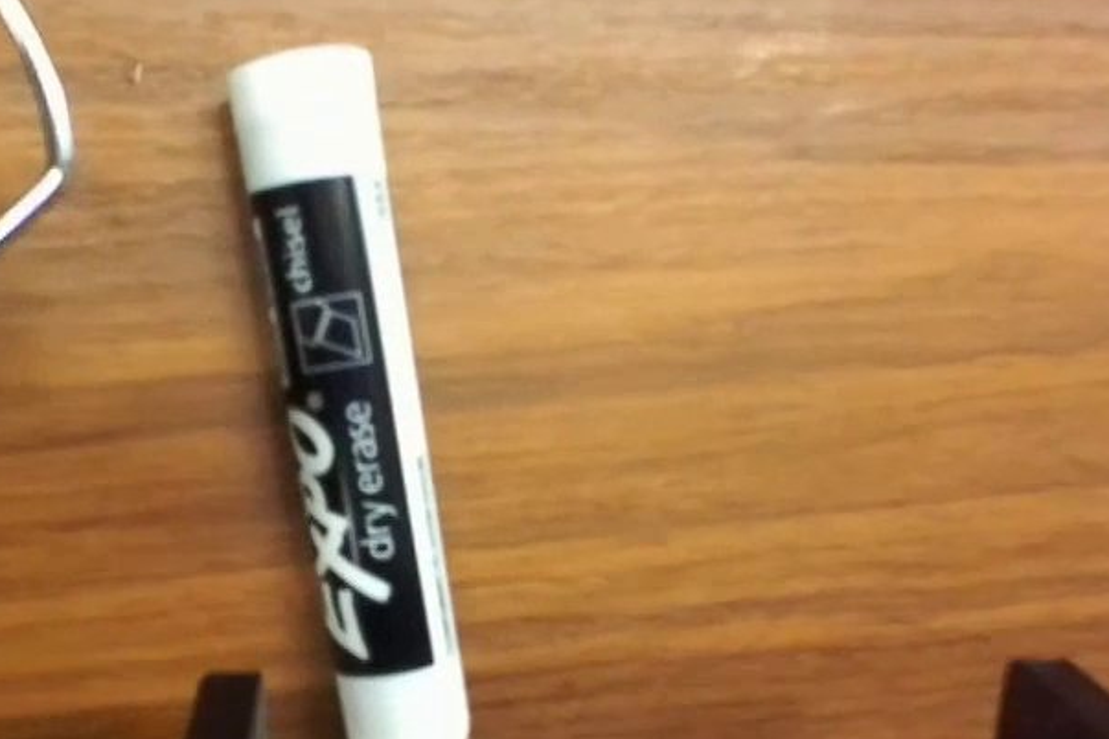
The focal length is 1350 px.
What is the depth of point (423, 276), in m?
0.18
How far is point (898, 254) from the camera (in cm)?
19.3
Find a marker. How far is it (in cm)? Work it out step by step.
Location: (300, 90)
Endpoints: (306, 513), (433, 493)
Apparent size = sqrt((433 - 306)^2 + (513 - 493)^2) = 129 px
Actual size ≈ 1.6 cm
Depth = focal length * actual size / apparent size = 1350 * 1.6 / 129 = 16.7 cm
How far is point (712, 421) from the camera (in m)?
0.19
